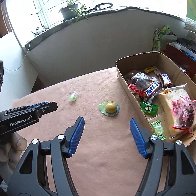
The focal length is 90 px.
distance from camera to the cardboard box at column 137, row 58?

It's about 24.8cm away.

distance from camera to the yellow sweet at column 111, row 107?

It's about 22.2cm away.

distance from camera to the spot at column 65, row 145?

It's about 7.2cm away.

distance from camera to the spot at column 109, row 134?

It's about 20.2cm away.

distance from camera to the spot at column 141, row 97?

It's about 21.5cm away.

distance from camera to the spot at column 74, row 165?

It's about 17.2cm away.

